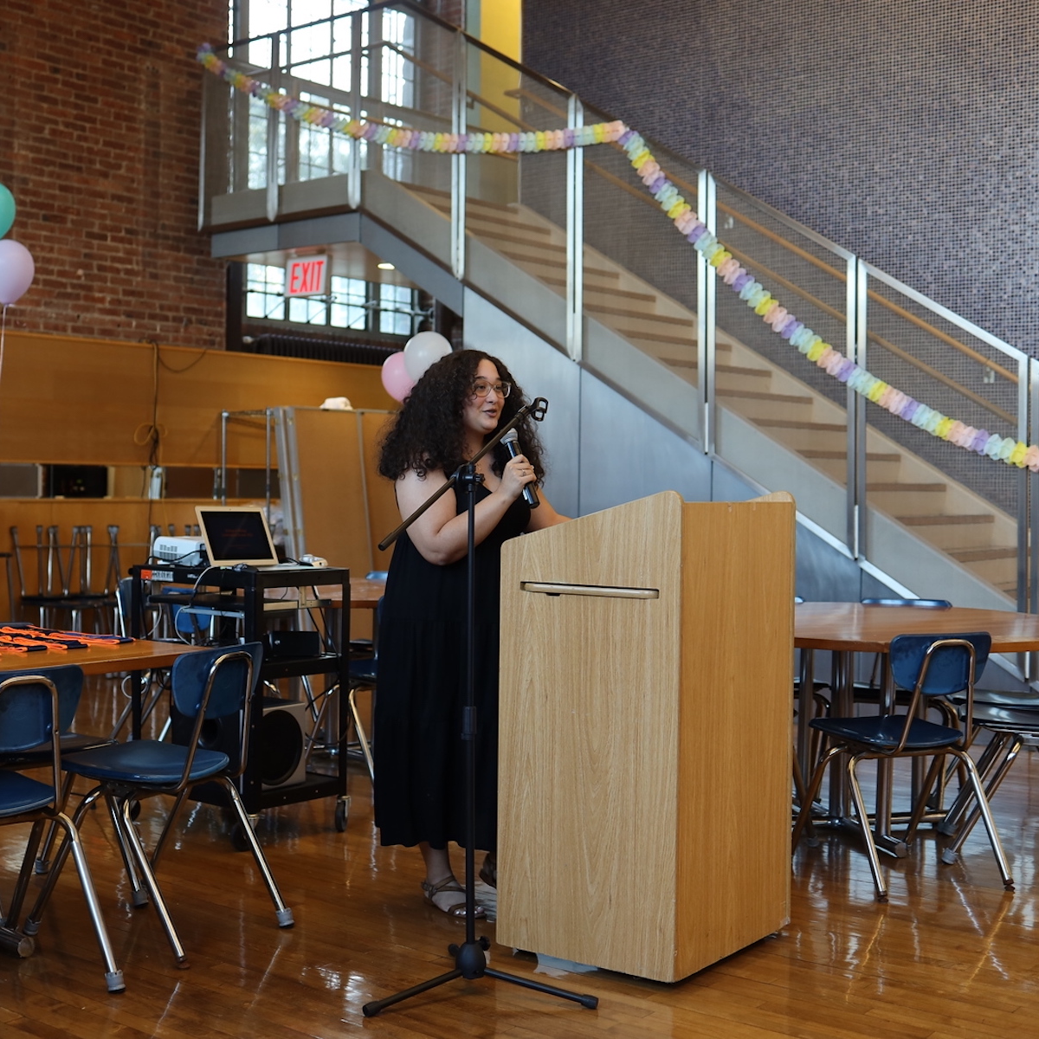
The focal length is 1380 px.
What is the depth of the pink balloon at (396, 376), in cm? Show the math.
Opposite edges: (388, 356), (405, 399)
Actual span ≈ 30.9 cm
Apparent span = √((405 − 388)² + (399 − 356)²) = 46 px
Distance from the camera = focal length × actual span ÷ apparent span = 1380 × 30.9 ÷ 46 = 927.0 cm
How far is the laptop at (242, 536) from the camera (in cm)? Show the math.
Opposite edges: (196, 507), (279, 562)
Actual span ≈ 37.4 cm
Apparent span = √((279 − 196)² + (562 − 507)²) = 100 px
Distance from the camera = focal length × actual span ÷ apparent span = 1380 × 37.4 ÷ 100 = 516.1 cm
